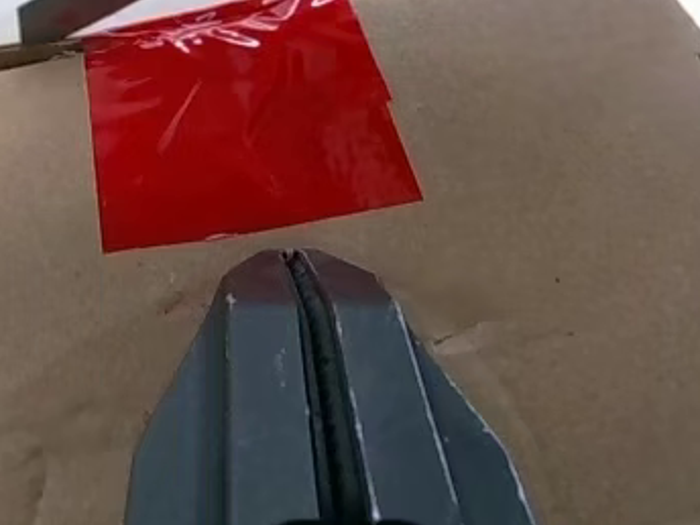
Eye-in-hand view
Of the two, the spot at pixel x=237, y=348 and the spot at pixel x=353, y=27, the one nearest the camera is the spot at pixel x=237, y=348.
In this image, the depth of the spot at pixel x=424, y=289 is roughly 11.1 cm.
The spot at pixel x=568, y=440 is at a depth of 10.0 cm.
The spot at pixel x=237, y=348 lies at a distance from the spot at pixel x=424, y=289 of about 4.5 cm.
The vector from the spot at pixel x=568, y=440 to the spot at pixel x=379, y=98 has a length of 5.7 cm.
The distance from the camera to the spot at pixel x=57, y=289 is 10.5 cm.
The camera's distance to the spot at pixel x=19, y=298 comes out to 10.4 cm.
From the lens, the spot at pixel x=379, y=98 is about 12.6 cm away.
